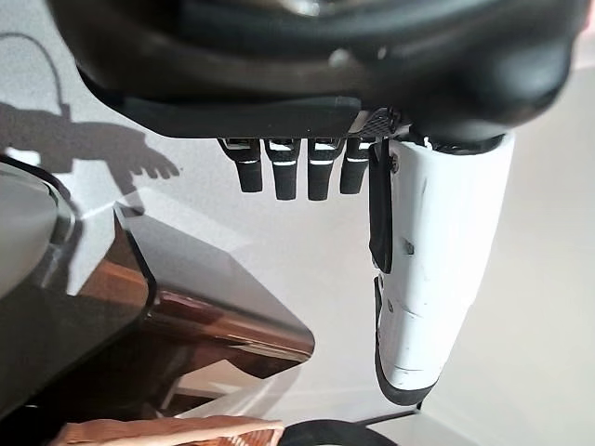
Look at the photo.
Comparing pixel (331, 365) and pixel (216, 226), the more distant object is pixel (331, 365).
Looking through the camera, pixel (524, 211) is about 121.3cm away.
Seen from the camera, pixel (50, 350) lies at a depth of 49.6cm.
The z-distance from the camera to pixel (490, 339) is 130.6cm.
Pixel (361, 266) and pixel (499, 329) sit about 69.4cm from each other.
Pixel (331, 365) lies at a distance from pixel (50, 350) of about 84.6cm.
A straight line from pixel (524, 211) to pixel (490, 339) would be 56.6cm long.
